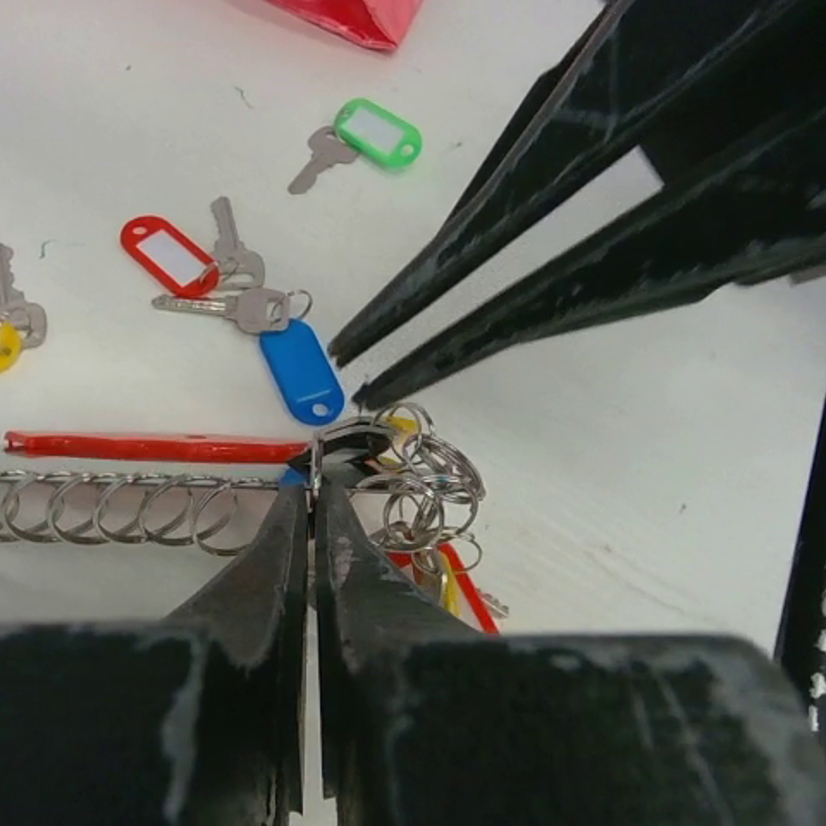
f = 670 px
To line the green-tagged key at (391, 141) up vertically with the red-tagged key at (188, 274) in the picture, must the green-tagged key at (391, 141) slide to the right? no
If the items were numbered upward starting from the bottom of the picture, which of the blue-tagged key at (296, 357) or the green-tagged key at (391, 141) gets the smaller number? the blue-tagged key
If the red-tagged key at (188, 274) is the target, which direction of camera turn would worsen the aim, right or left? right
